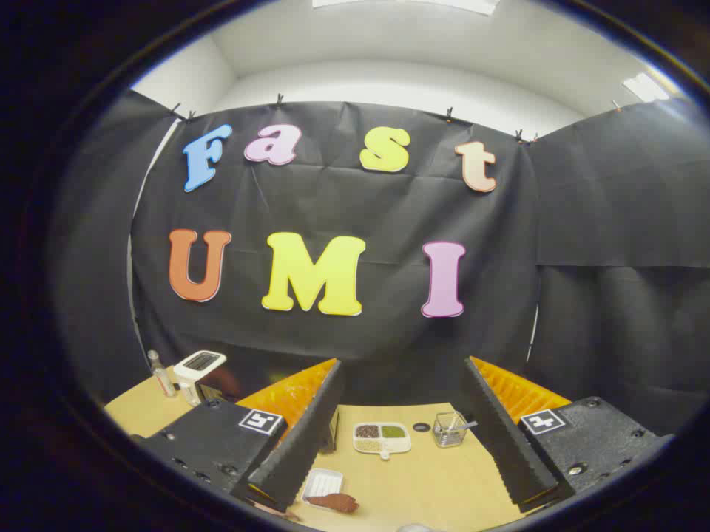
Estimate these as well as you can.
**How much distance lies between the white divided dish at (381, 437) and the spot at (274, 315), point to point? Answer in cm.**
I'd say 58.5 cm.

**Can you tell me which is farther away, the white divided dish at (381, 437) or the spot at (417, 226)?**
The spot at (417, 226) is the more distant one.

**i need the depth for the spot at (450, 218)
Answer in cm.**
It's about 82.6 cm away.

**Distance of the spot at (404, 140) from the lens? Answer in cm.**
Its depth is about 85.4 cm.

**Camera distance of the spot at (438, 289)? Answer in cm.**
I'd estimate 78.8 cm.

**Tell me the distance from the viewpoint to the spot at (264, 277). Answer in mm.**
832 mm or so.

